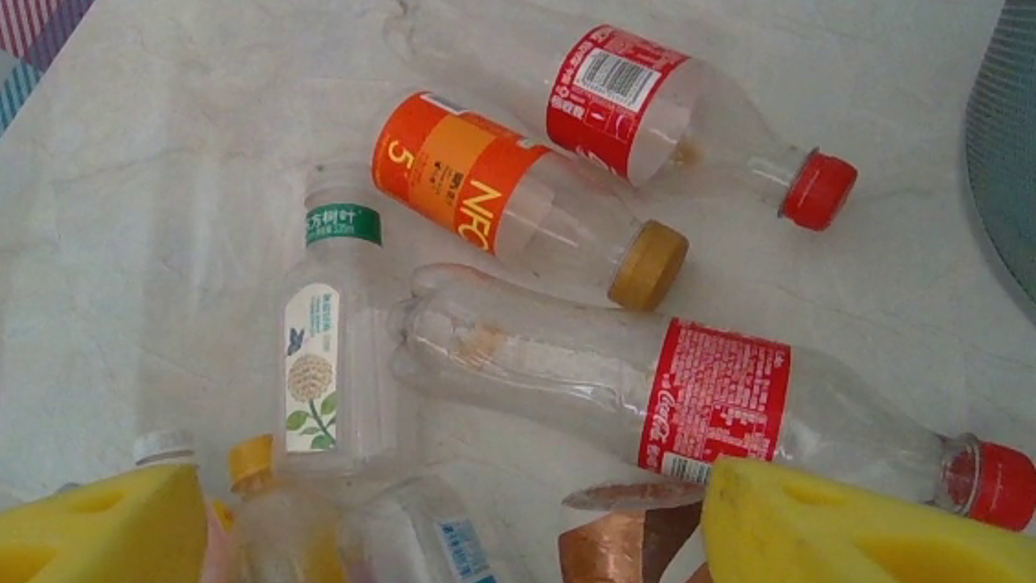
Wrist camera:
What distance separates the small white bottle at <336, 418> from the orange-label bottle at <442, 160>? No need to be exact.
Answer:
13 cm
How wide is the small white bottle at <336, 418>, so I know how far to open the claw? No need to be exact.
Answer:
5 cm
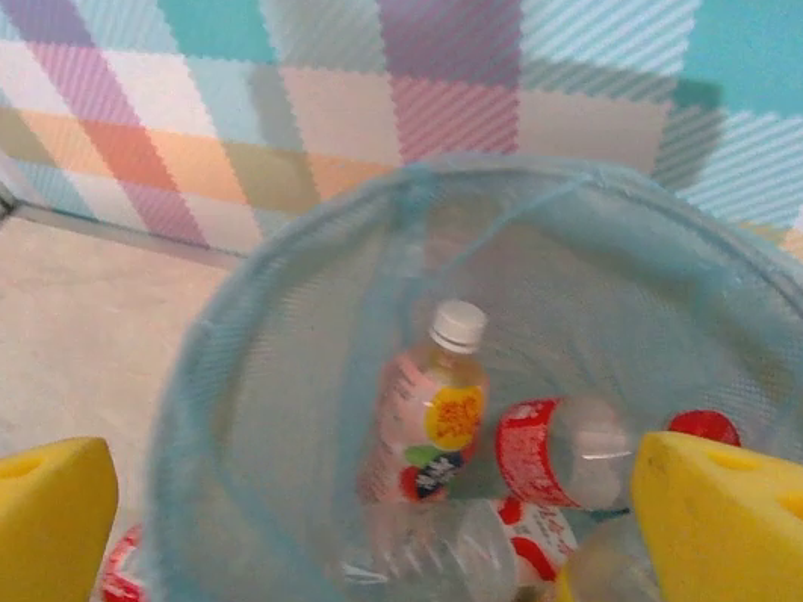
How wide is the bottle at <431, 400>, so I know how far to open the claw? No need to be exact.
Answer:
6 cm
